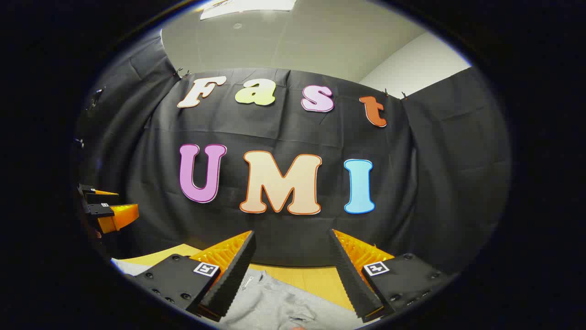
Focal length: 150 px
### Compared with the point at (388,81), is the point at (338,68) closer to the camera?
Nope.

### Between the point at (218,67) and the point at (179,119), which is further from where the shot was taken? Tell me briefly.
It would be the point at (218,67).

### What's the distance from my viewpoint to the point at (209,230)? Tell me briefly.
582 millimeters.

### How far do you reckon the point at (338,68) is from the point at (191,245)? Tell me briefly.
Close to 2972 millimeters.

